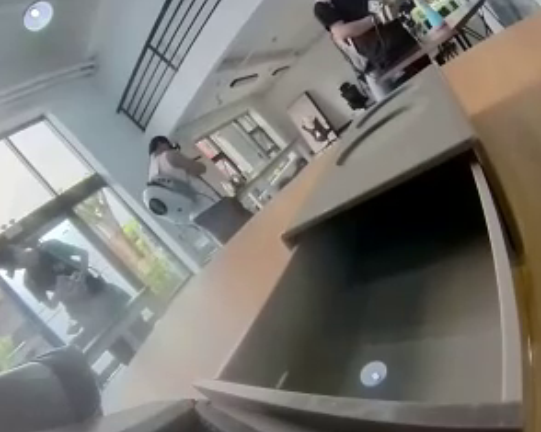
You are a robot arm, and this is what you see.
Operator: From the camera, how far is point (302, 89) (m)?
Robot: about 9.101 meters
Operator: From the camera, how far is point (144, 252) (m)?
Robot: about 5.354 meters
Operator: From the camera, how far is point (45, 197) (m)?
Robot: about 4.308 meters
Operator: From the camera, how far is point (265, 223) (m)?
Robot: about 0.716 meters
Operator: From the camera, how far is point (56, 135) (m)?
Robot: about 5.005 meters
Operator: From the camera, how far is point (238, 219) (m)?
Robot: about 2.906 meters
